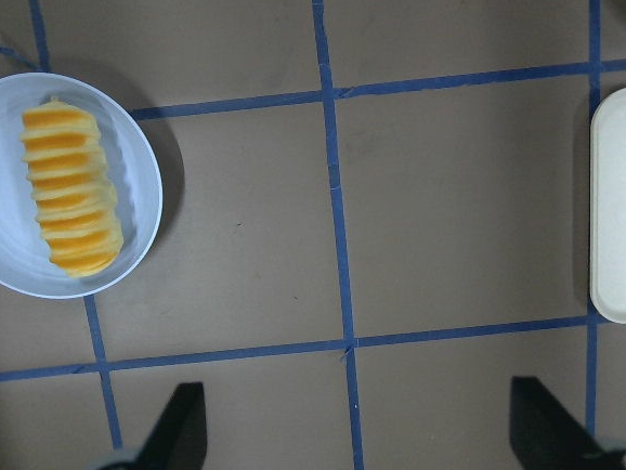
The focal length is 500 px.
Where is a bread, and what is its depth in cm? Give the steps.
Pixel: (75, 196)
Edges: (53, 100), (91, 274)
Size in the image = sqrt((91 - 53)^2 + (274 - 100)^2) = 178 px
Actual size ≈ 15.2 cm
Distance = focal length * actual size / size in the image = 500 * 15.2 / 178 = 42.7 cm
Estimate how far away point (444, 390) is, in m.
0.505
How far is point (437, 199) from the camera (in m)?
0.468
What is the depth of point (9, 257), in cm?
46.9
